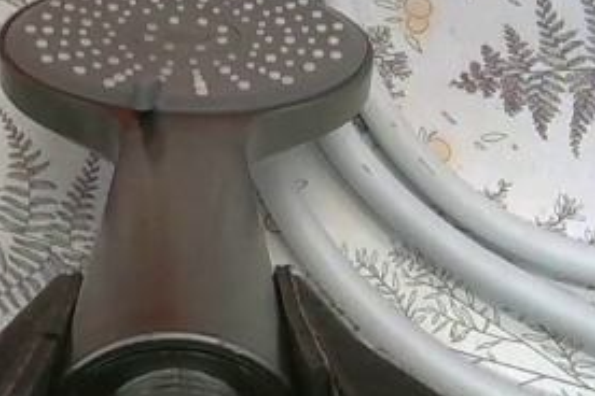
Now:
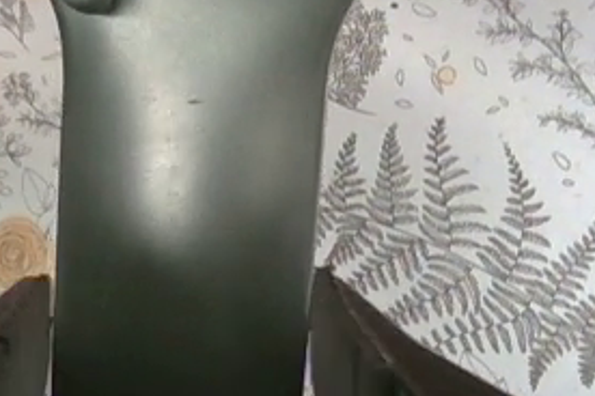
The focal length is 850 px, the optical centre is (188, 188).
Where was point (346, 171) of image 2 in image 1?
out of view
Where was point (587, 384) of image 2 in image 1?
hidden
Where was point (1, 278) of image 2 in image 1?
out of view
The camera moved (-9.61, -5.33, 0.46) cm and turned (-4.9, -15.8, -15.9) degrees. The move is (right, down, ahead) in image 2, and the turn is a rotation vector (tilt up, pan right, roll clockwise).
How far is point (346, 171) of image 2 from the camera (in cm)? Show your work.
Same point in image 1: out of view, so can't triangulate
Depth by eye ≈ 36.6 cm
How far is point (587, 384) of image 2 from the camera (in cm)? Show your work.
Same point in image 1: hidden, so can't triangulate
Depth by eye ≈ 31.8 cm
